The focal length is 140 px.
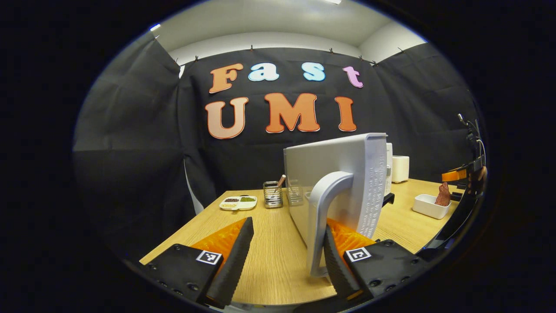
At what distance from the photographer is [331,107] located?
0.883 meters

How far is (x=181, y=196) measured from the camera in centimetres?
75.0

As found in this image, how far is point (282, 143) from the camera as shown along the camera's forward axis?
2.957ft

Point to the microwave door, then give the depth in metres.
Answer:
(336, 174), 0.120 metres

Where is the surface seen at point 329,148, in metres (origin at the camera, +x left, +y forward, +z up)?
(-0.060, 0.151, 0.013)

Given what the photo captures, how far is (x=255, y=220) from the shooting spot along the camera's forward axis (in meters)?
0.413

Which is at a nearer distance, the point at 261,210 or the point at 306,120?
the point at 261,210

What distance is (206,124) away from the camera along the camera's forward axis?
2.835 feet

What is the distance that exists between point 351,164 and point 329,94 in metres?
0.995

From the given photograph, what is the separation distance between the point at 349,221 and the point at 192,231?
1.346 feet

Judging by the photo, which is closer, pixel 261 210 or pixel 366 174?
pixel 366 174

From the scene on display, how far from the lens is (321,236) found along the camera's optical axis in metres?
0.103

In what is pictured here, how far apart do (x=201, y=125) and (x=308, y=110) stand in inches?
30.46

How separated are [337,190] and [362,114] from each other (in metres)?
1.033

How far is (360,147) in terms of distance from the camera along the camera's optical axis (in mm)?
102

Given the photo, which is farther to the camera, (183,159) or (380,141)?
(183,159)

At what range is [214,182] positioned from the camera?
988 mm

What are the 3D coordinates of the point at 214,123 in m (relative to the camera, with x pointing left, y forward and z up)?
(0.431, 0.858, 0.275)
